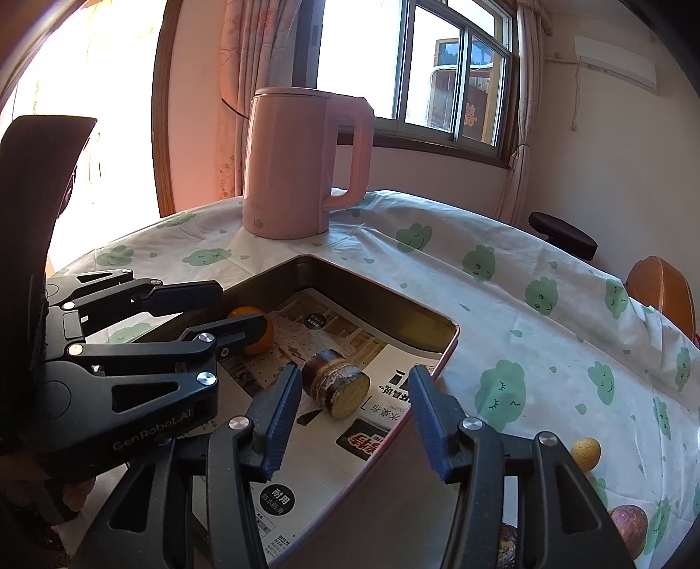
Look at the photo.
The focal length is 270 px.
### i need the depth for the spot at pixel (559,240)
142.2 centimeters.

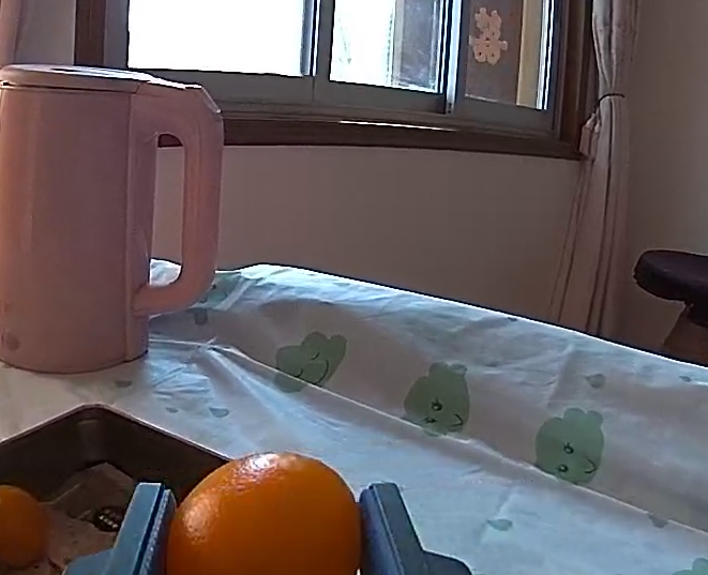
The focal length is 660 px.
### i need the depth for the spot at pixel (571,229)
235.4 centimeters.

